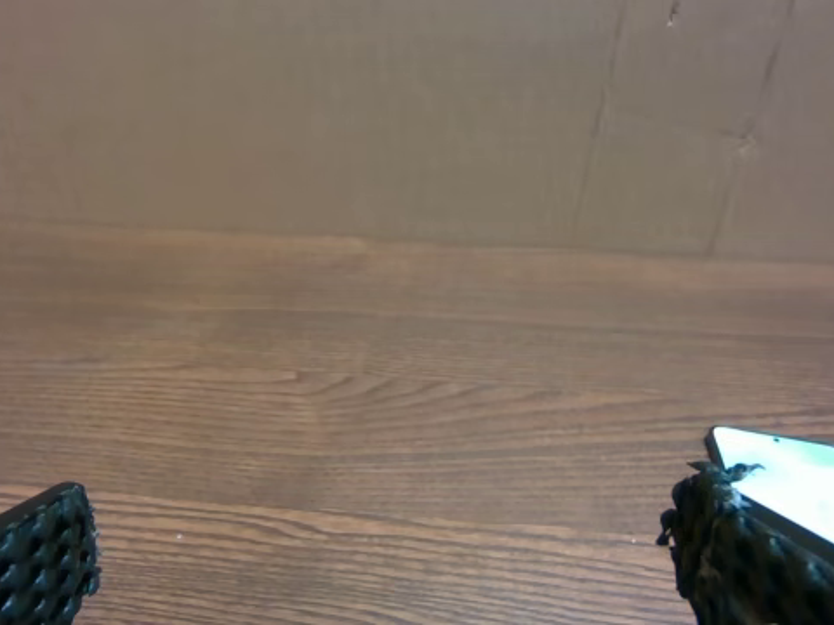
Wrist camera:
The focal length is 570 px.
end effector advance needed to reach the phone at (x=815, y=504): 155 mm
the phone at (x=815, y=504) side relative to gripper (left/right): right
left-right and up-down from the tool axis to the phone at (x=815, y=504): right: 241 mm; down: 152 mm
